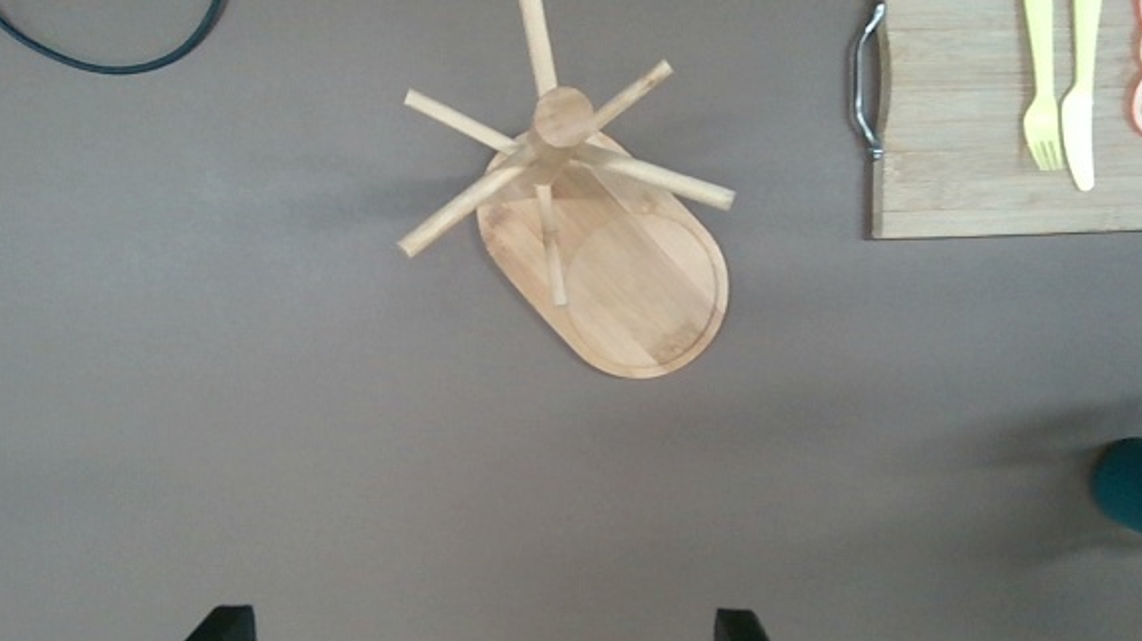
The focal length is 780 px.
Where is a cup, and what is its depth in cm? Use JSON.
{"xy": [1138, 483], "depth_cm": 60.6}
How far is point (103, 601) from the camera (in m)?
0.629
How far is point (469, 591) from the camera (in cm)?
64.1
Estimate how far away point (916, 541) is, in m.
0.652
